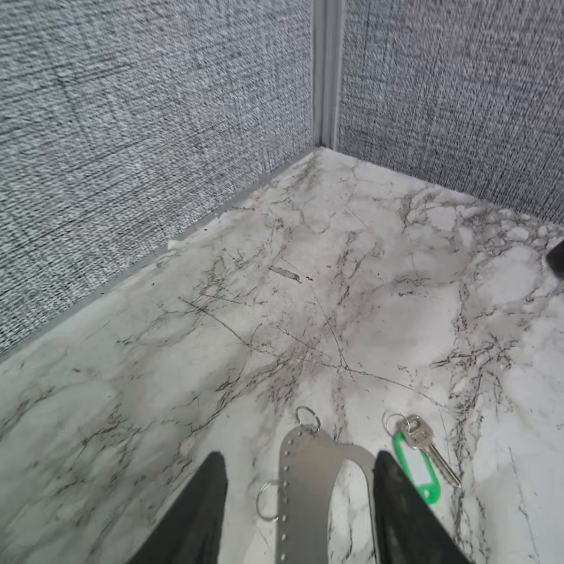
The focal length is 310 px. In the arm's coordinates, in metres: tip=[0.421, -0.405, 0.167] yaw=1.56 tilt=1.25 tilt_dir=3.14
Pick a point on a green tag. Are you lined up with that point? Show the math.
Green tag: pixel (415, 461)
Spot straight below the gripper: (297, 554)
Error right in the image ~ 0.091 m
Error up in the image ~ 0.051 m
Image right, in the arm's axes = (cos(yaw), sin(yaw)) = (cos(1.56), sin(1.56)) = (0.011, 1.000)
Image up, in the arm's axes = (-sin(yaw), cos(yaw)) = (-1.000, 0.011)
Move = error right * image right + error up * image up = 0.091 * (0.011, 1.000) + 0.051 * (-1.000, 0.011) = (-0.050, 0.092) m
Goal = tip + move = (0.421, -0.405) + (-0.050, 0.092) = (0.371, -0.313) m
Length of the move = sqrt((-0.050)**2 + 0.092**2) = 0.105 m
Lined up (within 0.02 m)? 0.105 >= 0.02, so no
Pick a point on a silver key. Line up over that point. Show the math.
Silver key: pixel (415, 429)
Spot straight below the gripper: (297, 554)
Error right in the image ~ 0.098 m
Error up in the image ~ 0.073 m
Image right, in the arm's axes = (cos(yaw), sin(yaw)) = (cos(1.56), sin(1.56)) = (0.011, 1.000)
Image up, in the arm's axes = (-sin(yaw), cos(yaw)) = (-1.000, 0.011)
Move = error right * image right + error up * image up = 0.098 * (0.011, 1.000) + 0.073 * (-1.000, 0.011) = (-0.072, 0.099) m
Goal = tip + move = (0.421, -0.405) + (-0.072, 0.099) = (0.349, -0.306) m
Length of the move = sqrt((-0.072)**2 + 0.099**2) = 0.122 m
Lined up before the move (within 0.02 m)? 0.122 >= 0.02, so no
